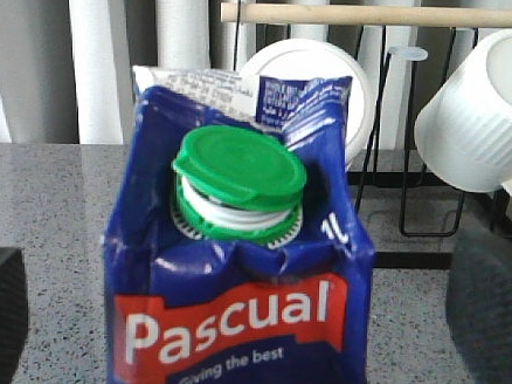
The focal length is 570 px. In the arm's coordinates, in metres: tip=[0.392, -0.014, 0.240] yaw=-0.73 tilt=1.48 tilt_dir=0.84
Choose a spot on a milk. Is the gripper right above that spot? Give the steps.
Milk: pixel (244, 333)
Where the gripper would land: (242, 383)
Offset right in the picture: about 0.000 m
Offset up in the picture: about 0.006 m
Picture right, in the arm's axes = (cos(yaw), sin(yaw)) = (cos(-0.73), sin(-0.73)) = (0.745, -0.667)
Picture up, in the arm's axes = (-sin(yaw), cos(yaw)) = (0.667, 0.745)
Move = offset right * picture right + offset up * picture up = 0.000 * (0.745, -0.667) + 0.006 * (0.667, 0.745) = (0.004, 0.004) m
New position = tip + move = (0.392, -0.014) + (0.004, 0.004) = (0.396, -0.010) m
Length of the move = sqrt(0.004^2 + 0.004^2) = 0.006 m
Lined up (within 0.02 m)? 0.006 < 0.02, so yes
